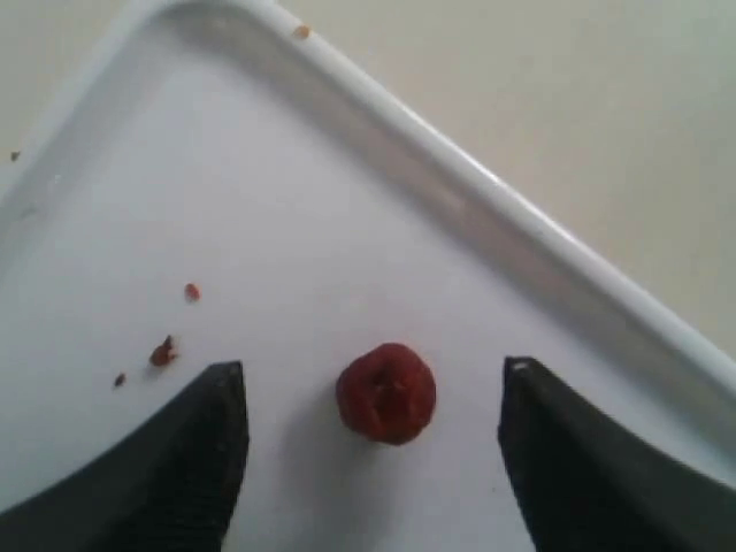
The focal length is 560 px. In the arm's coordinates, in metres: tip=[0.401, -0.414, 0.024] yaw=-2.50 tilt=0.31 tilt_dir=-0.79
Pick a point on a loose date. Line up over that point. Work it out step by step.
Loose date: pixel (386, 392)
Going straight down, the gripper lands at: (376, 378)
Error right in the picture ≈ 0.003 m
Error up in the picture ≈ -0.003 m
Picture right, in the arm's axes = (cos(yaw), sin(yaw)) = (cos(-2.50), sin(-2.50)) = (-0.801, -0.598)
Picture up, in the arm's axes = (-sin(yaw), cos(yaw)) = (0.598, -0.801)
Move = error right · picture right + error up · picture up = 0.003 · (-0.801, -0.598) + (-0.003) · (0.598, -0.801) = (-0.004, 0.001) m
Goal = tip + move = (0.401, -0.414) + (-0.004, 0.001) = (0.397, -0.413) m
Distance to move = √((-0.004)² + 0.001²) = 0.004 m
Lined up before moving (within 0.02 m)? 0.004 < 0.02, so yes
